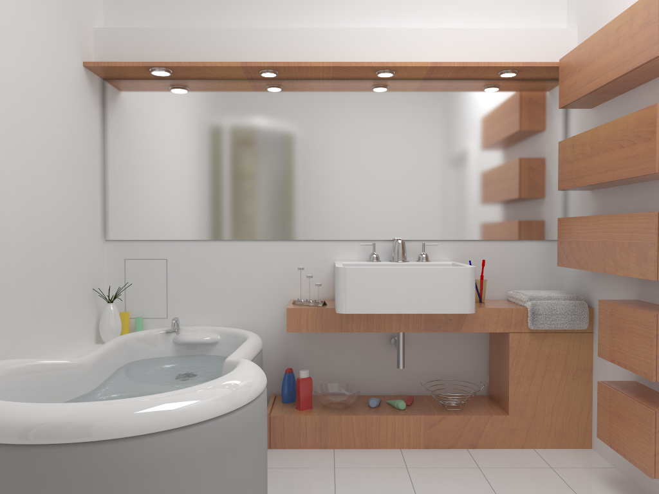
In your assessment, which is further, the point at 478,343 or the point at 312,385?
the point at 478,343

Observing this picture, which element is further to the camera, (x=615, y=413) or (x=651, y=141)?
(x=615, y=413)

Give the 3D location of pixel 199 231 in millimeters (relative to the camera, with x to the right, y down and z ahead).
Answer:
(-721, -84, 3174)

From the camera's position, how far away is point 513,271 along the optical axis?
10.5 ft

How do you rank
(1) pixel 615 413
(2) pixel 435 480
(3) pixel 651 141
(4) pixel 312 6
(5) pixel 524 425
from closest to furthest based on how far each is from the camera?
(3) pixel 651 141 → (1) pixel 615 413 → (2) pixel 435 480 → (5) pixel 524 425 → (4) pixel 312 6

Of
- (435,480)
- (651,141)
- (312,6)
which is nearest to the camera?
(651,141)

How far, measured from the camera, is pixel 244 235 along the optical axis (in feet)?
10.4

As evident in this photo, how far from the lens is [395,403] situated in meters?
2.96

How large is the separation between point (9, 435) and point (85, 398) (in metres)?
0.92

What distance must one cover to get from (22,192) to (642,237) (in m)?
2.42

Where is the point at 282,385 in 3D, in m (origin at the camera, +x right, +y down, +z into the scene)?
(-0.25, 0.74, 3.05)

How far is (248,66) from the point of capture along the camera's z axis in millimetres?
2899

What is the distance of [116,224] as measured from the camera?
317 cm

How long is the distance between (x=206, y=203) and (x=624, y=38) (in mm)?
2138

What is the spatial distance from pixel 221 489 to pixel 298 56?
2223mm

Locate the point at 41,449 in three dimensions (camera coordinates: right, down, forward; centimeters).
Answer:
(-68, 48, 135)

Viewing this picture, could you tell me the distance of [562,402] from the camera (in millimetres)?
2850

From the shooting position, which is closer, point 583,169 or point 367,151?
point 583,169

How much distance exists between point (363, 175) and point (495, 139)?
758 millimetres

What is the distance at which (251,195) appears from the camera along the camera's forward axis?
3168 mm

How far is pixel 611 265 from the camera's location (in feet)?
7.66

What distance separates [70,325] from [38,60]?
1.22 metres

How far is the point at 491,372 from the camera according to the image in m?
3.15
